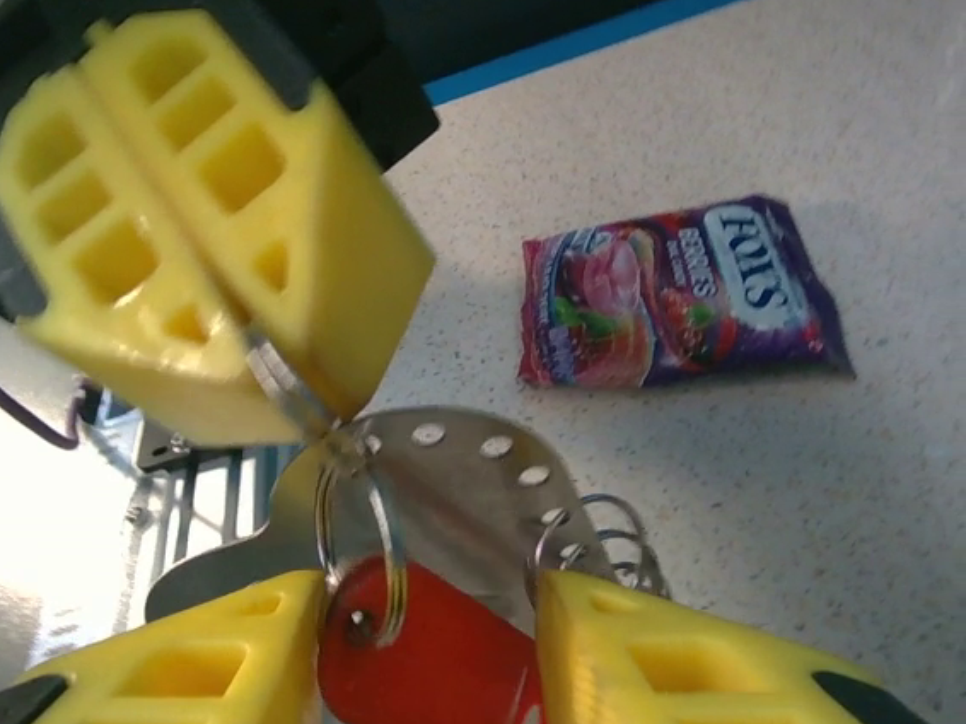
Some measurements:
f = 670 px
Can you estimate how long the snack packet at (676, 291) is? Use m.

It comes to about 0.160 m.

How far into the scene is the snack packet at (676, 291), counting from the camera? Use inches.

I'd say 13.9 in.

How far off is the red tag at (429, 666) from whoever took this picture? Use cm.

9.2 cm.

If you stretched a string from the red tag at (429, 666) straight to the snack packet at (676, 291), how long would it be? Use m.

About 0.302 m, straight-line.

